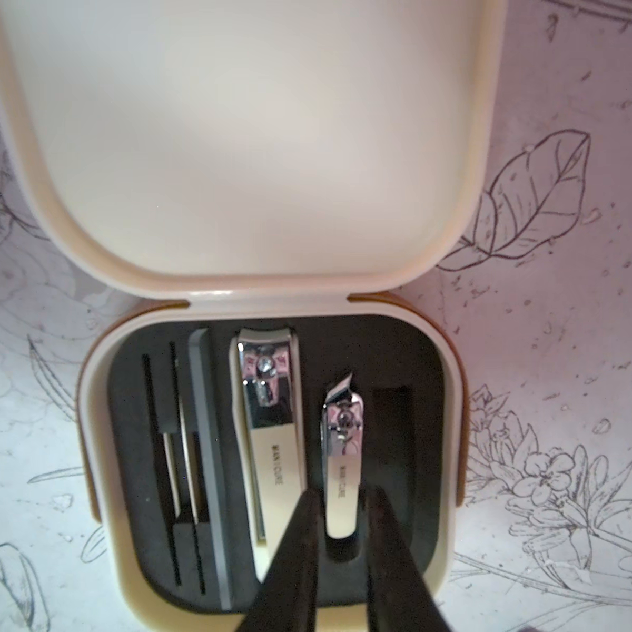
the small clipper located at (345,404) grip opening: 1.2 centimetres
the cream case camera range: 8.2 centimetres
